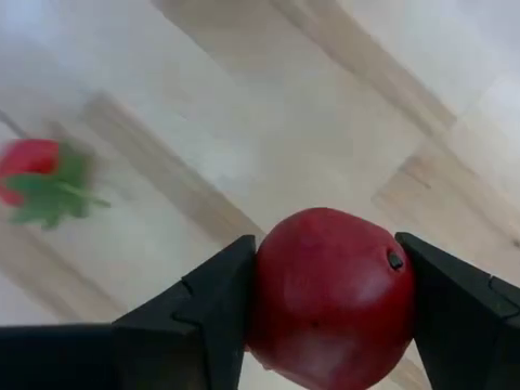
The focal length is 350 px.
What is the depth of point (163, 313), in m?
0.06
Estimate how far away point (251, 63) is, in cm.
16.2
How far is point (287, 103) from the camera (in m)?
0.16
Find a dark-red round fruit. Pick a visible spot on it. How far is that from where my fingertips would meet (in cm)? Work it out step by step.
Where the fingertips would meet: at (333, 254), depth ≈ 10.9 cm
Dark-red round fruit: at (327, 284), depth ≈ 7.8 cm
Ahead = object depth - fingertip depth = 7.8 - 10.9 = -3.1 cm
Right of the fingertips ≈ -0.4 cm
Down from the fingertips ≈ 0.2 cm
Straight-line distance = sqrt(ahead^2 + right^2 + down^2) = sqrt((-3.1)^2 + (-0.4)^2 + 0.2^2) = 3.1 cm
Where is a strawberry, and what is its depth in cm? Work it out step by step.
Position in the image: (35, 178)
Edge pixels: (29, 139), (60, 222)
Size in the image = sqrt((60 - 29)^2 + (222 - 139)^2) = 89 px
Physical size ≈ 3.7 cm
Distance = focal length * physical size / size in the image = 350 * 3.7 / 89 = 14.6 cm
